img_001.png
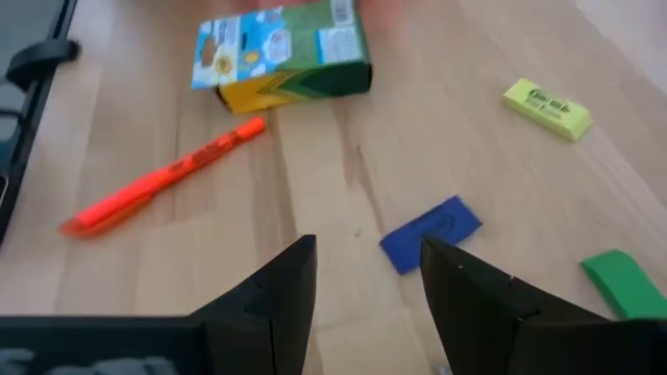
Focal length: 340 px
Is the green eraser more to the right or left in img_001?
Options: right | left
right
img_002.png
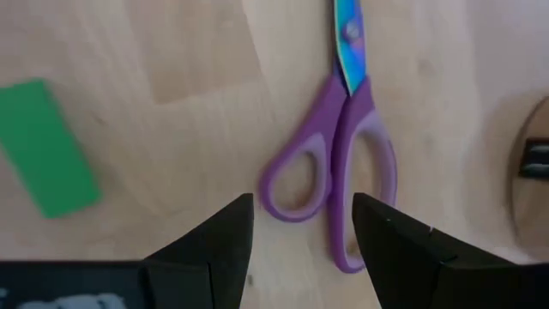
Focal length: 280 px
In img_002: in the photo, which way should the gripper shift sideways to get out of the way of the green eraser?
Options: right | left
right
